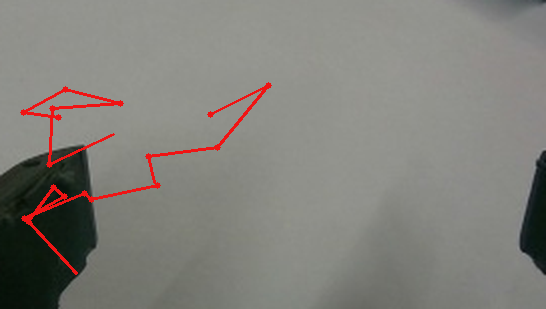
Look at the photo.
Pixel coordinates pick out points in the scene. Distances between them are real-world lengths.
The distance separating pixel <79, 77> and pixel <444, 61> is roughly 15.2 centimetres.
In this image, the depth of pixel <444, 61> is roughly 19.3 centimetres.
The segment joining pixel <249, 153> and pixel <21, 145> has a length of 7.6 centimetres.
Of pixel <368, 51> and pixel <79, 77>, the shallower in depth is pixel <79, 77>.
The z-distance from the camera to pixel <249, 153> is 15.3 centimetres.
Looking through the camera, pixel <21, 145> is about 14.2 centimetres away.
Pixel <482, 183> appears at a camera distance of 15.9 centimetres.
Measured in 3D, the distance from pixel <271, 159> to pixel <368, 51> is 7.3 centimetres.
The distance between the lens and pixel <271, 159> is 15.3 centimetres.
